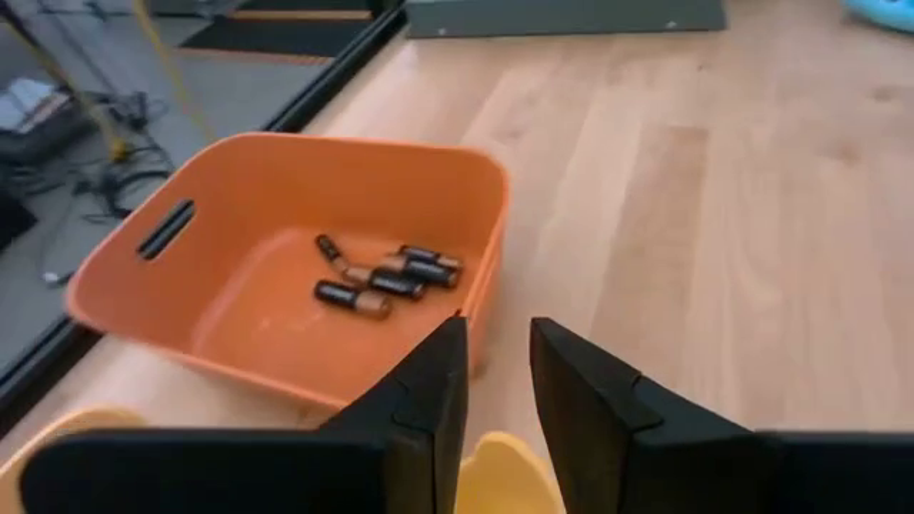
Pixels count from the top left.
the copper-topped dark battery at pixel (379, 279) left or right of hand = left
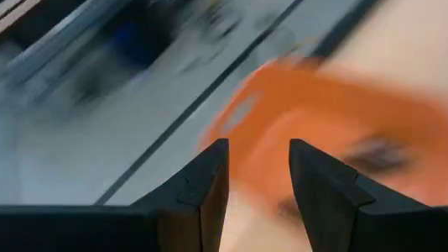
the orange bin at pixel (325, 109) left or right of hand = right
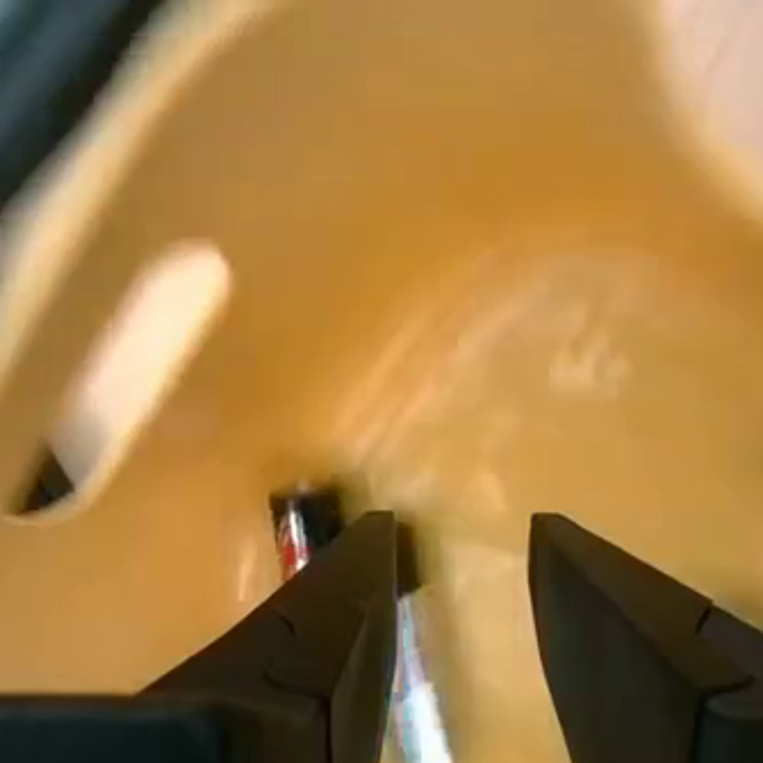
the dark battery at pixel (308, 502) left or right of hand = left
